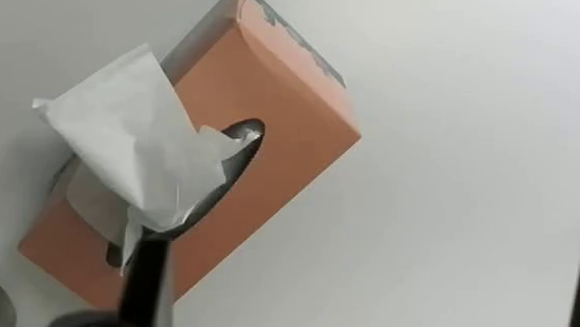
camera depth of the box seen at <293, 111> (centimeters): 50
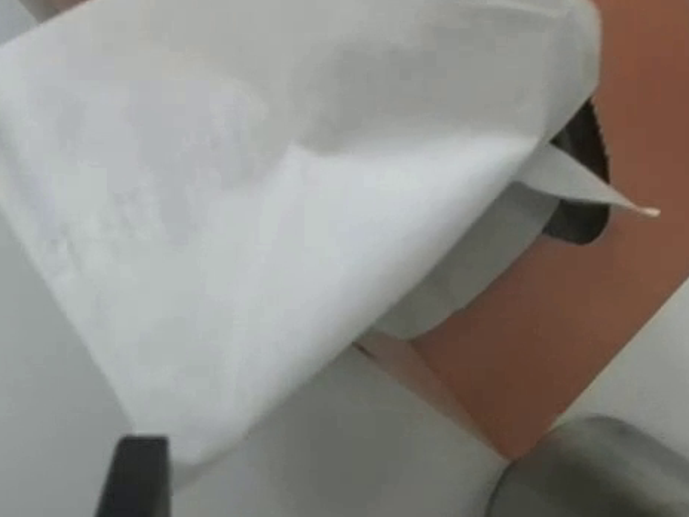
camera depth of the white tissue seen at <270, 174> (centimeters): 18
